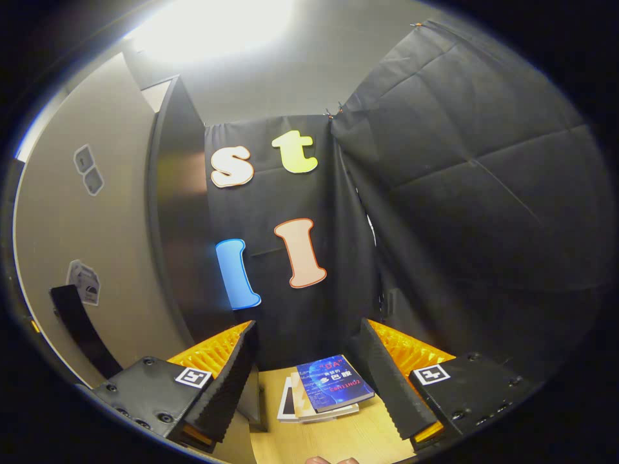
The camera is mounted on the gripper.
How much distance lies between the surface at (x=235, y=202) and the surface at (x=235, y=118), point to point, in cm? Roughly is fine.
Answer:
55 cm
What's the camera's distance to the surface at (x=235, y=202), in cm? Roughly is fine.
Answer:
82 cm
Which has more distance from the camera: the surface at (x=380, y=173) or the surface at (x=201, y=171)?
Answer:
The surface at (x=380, y=173)
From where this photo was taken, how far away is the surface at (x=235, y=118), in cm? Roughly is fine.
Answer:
90 cm
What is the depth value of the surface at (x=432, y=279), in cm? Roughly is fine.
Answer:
56 cm
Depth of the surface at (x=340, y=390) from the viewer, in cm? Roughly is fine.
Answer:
41 cm
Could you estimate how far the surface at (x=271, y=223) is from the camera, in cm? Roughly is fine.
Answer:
85 cm
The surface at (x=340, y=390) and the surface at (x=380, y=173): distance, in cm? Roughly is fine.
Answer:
81 cm
